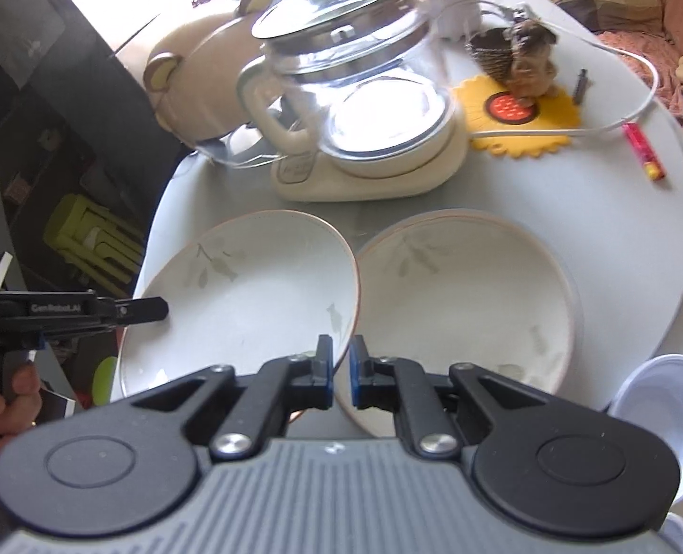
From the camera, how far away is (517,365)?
0.224 metres

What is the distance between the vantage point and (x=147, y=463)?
0.152 feet

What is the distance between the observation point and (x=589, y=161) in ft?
0.960

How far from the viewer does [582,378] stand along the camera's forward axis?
0.218 m

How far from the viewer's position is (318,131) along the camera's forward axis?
0.355 m

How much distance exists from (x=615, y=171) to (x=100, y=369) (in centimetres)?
180.9

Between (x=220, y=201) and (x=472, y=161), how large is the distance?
35.0cm

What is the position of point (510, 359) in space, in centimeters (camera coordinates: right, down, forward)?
(12.3, 6.1, 22.9)

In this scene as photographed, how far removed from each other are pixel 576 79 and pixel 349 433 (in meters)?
0.516

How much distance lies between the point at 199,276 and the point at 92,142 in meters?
1.638

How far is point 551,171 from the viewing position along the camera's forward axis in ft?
1.004

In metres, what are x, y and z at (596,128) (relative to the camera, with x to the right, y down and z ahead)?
(0.296, -0.166, 0.299)

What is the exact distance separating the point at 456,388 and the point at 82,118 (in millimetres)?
1746

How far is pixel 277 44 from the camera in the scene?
227 millimetres

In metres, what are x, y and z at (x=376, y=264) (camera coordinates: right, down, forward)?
(0.029, -0.010, 0.284)

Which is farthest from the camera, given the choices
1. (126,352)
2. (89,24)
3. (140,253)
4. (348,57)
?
(140,253)

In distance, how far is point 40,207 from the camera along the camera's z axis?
1390 mm

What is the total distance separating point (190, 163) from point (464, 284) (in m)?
0.534

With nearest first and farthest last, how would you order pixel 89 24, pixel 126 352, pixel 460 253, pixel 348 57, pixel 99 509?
1. pixel 99 509
2. pixel 126 352
3. pixel 348 57
4. pixel 460 253
5. pixel 89 24

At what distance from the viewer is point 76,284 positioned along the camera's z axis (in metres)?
1.655

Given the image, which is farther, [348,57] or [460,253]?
[460,253]

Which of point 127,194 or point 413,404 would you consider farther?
point 127,194
